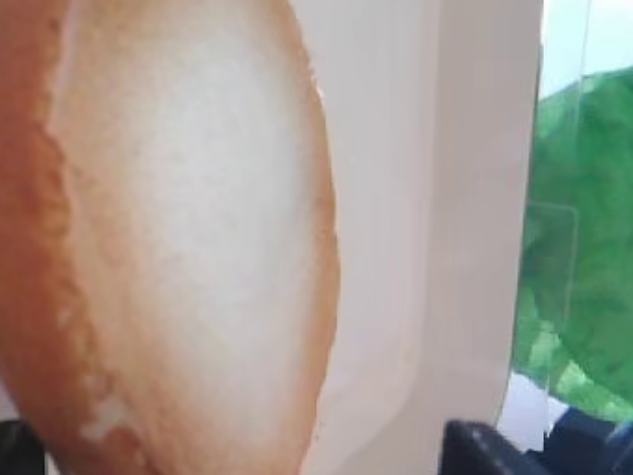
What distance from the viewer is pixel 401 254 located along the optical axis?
0.250m

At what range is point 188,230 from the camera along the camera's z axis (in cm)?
11.0

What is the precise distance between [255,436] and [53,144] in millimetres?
53

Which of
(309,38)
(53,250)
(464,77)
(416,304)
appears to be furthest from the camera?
(416,304)

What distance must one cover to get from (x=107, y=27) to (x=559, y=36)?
0.581ft

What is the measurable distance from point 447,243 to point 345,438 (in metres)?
0.061

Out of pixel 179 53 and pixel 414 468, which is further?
pixel 414 468

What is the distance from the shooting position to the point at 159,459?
10.5 centimetres

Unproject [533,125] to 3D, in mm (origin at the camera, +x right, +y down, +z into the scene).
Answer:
(55, -29, 241)

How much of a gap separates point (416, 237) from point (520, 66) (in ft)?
0.172

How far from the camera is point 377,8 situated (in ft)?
0.702

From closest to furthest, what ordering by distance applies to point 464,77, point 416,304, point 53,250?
point 53,250, point 464,77, point 416,304

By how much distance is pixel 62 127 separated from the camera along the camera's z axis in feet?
0.299

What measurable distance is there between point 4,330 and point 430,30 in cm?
16.7

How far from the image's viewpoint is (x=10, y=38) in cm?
9.2

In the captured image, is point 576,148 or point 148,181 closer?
point 148,181

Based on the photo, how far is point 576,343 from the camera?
11.92 inches

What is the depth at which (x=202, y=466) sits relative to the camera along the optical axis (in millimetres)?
112

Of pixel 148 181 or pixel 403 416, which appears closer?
pixel 148 181

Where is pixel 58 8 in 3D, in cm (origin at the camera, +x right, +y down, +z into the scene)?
(-2.6, -2.3, 9.2)

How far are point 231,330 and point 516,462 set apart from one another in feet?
0.125

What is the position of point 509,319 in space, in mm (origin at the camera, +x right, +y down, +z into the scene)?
(53, 23, 259)

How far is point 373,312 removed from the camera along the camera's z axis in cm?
24.4
